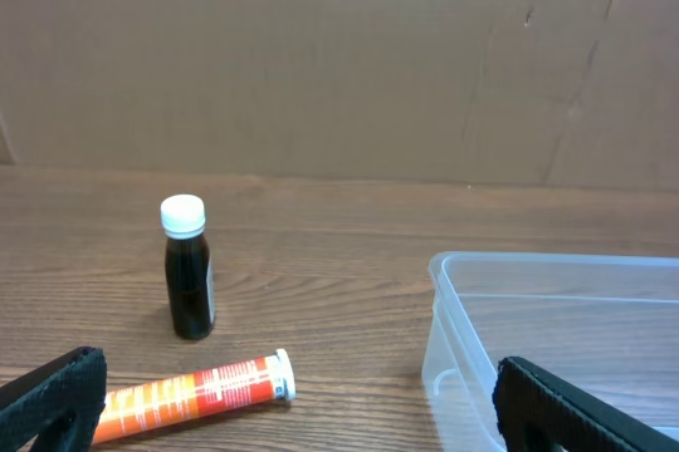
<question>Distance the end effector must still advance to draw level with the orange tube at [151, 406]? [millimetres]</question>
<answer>~102 mm.</answer>
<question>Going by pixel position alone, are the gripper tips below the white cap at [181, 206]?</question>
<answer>Yes.</answer>
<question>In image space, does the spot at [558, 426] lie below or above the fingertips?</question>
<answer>Below.</answer>
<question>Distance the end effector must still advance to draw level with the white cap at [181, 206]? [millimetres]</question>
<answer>~192 mm.</answer>
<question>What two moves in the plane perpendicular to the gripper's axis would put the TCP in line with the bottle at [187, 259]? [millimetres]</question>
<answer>Left: 79 mm / down: 76 mm.</answer>
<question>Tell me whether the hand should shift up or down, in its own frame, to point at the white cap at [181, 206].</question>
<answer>Down.</answer>
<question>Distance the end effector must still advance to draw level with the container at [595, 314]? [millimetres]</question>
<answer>~166 mm.</answer>
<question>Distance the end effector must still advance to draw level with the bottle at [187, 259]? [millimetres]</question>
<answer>~180 mm.</answer>
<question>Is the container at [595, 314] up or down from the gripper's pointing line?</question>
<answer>Down.</answer>
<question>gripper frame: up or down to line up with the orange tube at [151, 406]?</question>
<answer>Down.</answer>
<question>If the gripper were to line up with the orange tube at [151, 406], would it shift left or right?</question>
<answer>Left.</answer>
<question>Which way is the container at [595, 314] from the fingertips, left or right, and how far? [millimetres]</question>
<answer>Right: 215 mm.</answer>
